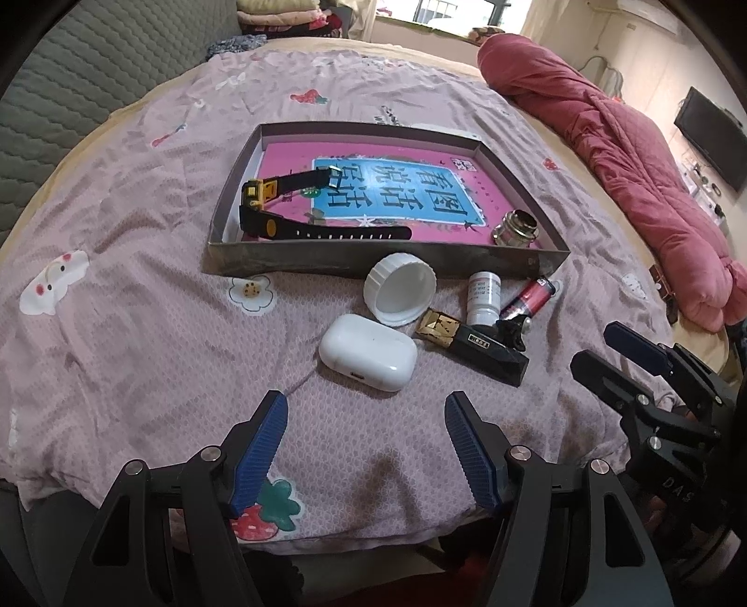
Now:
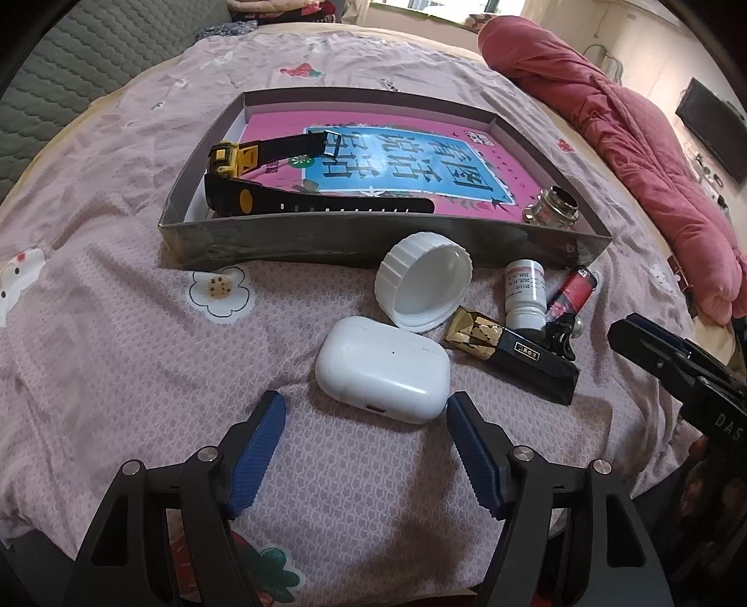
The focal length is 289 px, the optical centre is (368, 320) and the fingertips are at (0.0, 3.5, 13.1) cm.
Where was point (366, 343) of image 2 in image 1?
[355, 333]
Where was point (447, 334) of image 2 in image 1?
[418, 328]
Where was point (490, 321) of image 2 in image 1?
[451, 318]
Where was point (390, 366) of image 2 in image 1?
[370, 349]
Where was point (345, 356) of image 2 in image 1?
[339, 341]
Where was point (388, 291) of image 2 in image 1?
[371, 295]
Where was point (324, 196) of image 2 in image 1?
[328, 226]
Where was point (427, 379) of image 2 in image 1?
[398, 360]
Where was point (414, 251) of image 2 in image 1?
[390, 267]
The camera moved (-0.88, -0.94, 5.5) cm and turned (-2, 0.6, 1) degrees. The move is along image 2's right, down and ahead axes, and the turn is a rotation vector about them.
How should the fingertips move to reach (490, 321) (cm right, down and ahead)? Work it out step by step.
Same point in image 1: (451, 318)
Lens distortion: too large to triangulate
Depth by eye ≈ 14.3 cm
Right of the camera ≈ 6.4 cm
Down from the camera ≈ 0.0 cm
Offset = (right, down, depth) − fingertips = (6.4, 0.0, 14.3) − (0.0, 3.5, 13.1) = (6.4, -3.5, 1.2) cm
Would the fingertips close on that exact spot? no
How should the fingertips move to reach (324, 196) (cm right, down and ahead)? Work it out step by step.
Same point in image 1: (328, 226)
Lens distortion: too large to triangulate
Depth by eye ≈ 12.8 cm
Right of the camera ≈ -2.1 cm
Down from the camera ≈ -5.9 cm
Offset = (right, down, depth) − fingertips = (-2.1, -5.9, 12.8) − (0.0, 3.5, 13.1) = (-2.1, -9.4, -0.3) cm
Would the fingertips close on that exact spot? no
